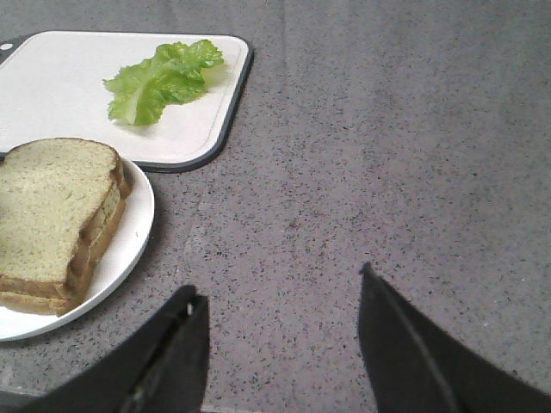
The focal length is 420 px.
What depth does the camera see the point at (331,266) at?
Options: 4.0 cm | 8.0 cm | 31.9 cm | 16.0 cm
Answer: 31.9 cm
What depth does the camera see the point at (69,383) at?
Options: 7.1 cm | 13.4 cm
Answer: 7.1 cm
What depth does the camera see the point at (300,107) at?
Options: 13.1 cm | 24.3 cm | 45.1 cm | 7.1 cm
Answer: 45.1 cm
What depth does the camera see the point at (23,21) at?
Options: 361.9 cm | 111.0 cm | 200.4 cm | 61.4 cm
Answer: 61.4 cm
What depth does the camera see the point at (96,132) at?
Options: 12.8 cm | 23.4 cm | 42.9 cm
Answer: 42.9 cm
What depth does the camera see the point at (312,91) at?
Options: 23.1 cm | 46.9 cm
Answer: 46.9 cm
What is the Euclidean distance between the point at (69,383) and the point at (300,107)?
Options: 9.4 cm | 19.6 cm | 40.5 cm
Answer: 40.5 cm
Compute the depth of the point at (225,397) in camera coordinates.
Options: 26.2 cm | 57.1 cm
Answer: 26.2 cm
